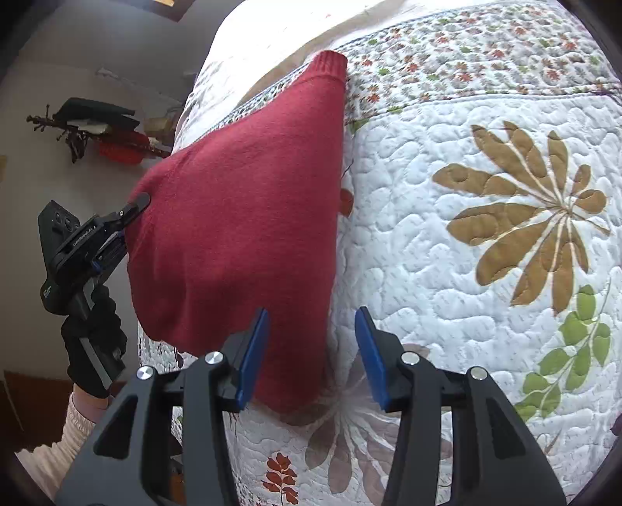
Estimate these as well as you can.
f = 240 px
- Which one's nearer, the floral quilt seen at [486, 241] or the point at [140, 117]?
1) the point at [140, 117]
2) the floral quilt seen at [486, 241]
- 2
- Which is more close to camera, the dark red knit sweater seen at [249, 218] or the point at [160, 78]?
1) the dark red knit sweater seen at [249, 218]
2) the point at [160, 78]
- 1
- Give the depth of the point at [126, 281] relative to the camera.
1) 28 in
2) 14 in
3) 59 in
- 3
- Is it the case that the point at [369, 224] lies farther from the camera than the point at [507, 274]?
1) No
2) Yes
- 2
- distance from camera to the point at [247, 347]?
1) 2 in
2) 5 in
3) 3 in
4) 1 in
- 3
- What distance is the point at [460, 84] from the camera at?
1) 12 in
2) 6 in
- 2
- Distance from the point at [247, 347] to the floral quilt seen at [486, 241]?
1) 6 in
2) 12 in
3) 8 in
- 1
